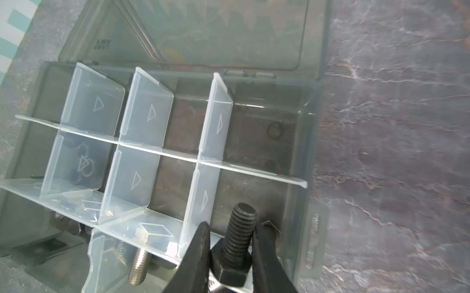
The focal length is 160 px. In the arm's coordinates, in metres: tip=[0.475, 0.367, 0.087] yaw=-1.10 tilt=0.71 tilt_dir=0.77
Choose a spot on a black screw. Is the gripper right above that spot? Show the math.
Black screw: pixel (240, 236)
Where the gripper would land: (229, 234)
Error right in the picture ≈ 0.010 m
Error up in the picture ≈ 0.004 m
Picture right, in the arm's axes = (cos(yaw), sin(yaw)) = (cos(-1.10), sin(-1.10)) = (0.454, -0.891)
Picture up, in the arm's axes = (-sin(yaw), cos(yaw)) = (0.891, 0.454)
Move = error right × picture right + error up × picture up = 0.010 × (0.454, -0.891) + 0.004 × (0.891, 0.454) = (0.008, -0.007) m
New position = tip + move = (0.475, 0.367) + (0.008, -0.007) = (0.483, 0.360) m
Distance to move = √(0.008² + (-0.007)²) = 0.011 m
Lined up (within 0.02 m)? 0.011 < 0.02, so yes
